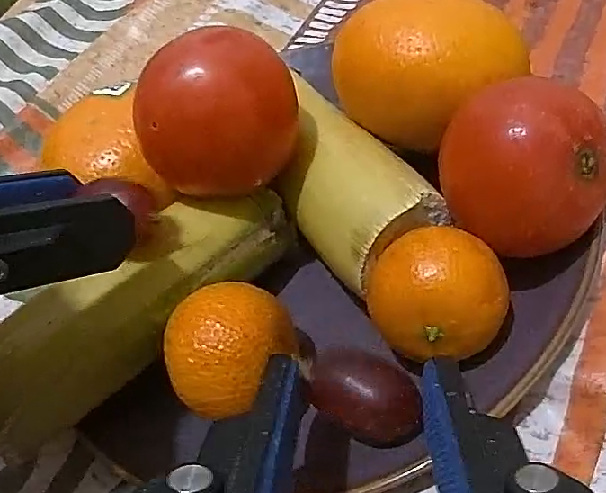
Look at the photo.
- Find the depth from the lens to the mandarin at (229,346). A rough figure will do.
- Roughly 0.13 meters from the viewpoint.
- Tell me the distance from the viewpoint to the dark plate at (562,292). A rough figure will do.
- Its depth is about 0.13 meters.
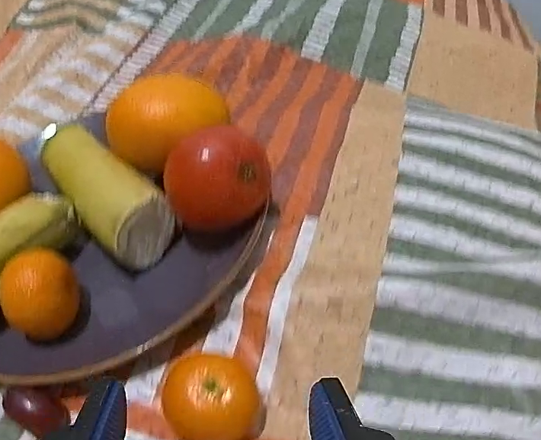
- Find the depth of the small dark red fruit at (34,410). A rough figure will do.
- Roughly 0.15 meters from the viewpoint.
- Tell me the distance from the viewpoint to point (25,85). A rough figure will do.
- Its depth is about 0.36 meters.
